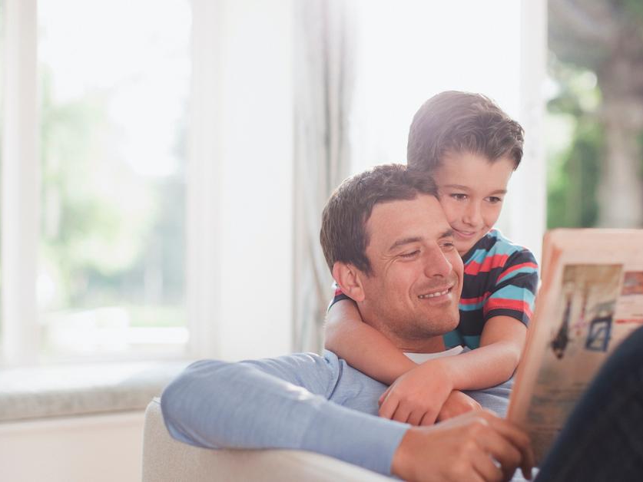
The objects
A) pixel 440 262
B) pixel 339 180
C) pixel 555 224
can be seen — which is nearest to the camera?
pixel 440 262

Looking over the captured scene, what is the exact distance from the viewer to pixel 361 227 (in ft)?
4.96

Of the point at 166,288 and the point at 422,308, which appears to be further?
the point at 166,288

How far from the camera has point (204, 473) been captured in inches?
47.8

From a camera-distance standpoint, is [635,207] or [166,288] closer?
[166,288]

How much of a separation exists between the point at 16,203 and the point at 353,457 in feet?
8.95

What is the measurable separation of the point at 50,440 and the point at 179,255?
3.72ft

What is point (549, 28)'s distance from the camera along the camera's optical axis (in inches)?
370

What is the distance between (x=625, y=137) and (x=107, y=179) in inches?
298

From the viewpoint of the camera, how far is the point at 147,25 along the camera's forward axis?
365 centimetres

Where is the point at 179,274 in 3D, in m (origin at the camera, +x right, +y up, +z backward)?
(-0.66, -0.15, -3.69)

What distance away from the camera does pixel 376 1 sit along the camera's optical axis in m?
3.67

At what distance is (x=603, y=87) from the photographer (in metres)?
9.45

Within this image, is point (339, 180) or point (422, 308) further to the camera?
point (339, 180)

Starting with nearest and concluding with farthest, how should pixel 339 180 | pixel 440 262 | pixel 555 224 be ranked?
pixel 440 262 < pixel 339 180 < pixel 555 224

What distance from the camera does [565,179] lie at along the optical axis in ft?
30.0

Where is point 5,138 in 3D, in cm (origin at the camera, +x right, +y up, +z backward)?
(-131, 43, -336)

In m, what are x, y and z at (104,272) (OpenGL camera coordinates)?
(-0.97, -0.14, -3.59)

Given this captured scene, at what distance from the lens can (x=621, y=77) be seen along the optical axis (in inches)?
374

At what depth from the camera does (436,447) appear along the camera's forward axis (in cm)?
97

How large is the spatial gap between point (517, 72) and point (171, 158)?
1733 mm

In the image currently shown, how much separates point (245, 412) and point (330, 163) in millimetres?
2394

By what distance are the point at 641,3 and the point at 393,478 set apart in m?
9.56
